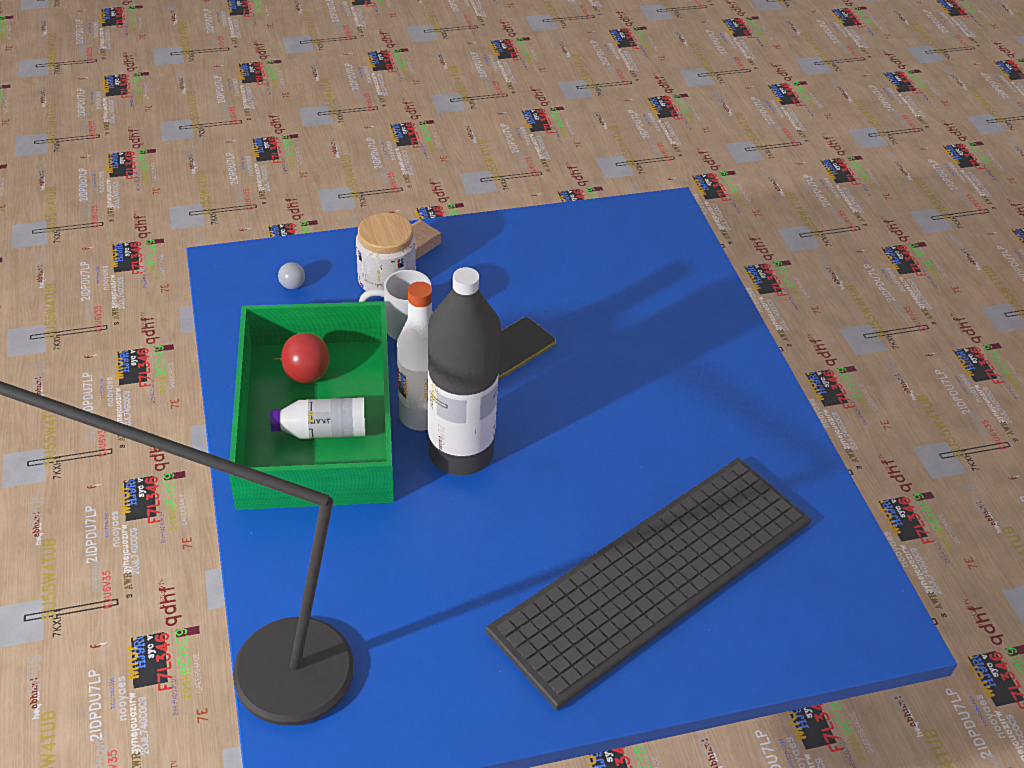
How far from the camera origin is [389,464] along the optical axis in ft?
4.963

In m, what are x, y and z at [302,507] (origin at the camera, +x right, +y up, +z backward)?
(-0.268, -0.158, -1.554)

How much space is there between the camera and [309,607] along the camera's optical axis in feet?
4.176

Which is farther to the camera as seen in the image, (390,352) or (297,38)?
(297,38)

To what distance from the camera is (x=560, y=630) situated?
56.31 inches

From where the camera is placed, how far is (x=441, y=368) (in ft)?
4.816

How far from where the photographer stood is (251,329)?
1721 mm

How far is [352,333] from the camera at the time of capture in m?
1.746

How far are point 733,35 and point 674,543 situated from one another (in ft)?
8.855

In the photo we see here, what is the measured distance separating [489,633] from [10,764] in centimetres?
111.0

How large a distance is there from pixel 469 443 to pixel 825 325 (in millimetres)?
1611

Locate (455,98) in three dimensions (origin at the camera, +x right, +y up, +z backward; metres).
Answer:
(-0.164, 0.826, -3.519)

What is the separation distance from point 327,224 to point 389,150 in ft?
1.160

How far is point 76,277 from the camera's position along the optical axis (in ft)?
9.579

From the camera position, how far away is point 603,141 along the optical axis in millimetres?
3409

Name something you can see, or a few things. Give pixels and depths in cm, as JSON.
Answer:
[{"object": "jar", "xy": [384, 249], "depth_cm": 176.2}]

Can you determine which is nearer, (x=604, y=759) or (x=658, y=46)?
(x=604, y=759)

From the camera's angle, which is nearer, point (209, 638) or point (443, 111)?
point (209, 638)
